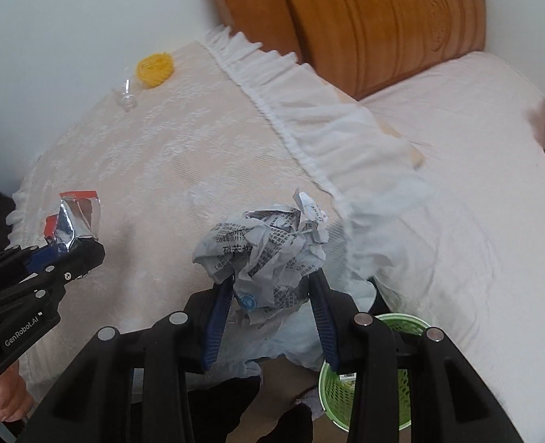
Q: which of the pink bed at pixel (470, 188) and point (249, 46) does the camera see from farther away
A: The pink bed at pixel (470, 188).
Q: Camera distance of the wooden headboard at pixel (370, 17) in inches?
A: Roughly 17.8 inches.
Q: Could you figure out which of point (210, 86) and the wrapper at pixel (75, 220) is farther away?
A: Point (210, 86).
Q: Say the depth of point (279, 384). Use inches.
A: Roughly 33.4 inches.
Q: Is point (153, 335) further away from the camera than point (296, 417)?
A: No.
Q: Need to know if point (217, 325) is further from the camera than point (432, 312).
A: No.
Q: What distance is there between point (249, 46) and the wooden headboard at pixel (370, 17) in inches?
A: Roughly 15.2 inches.
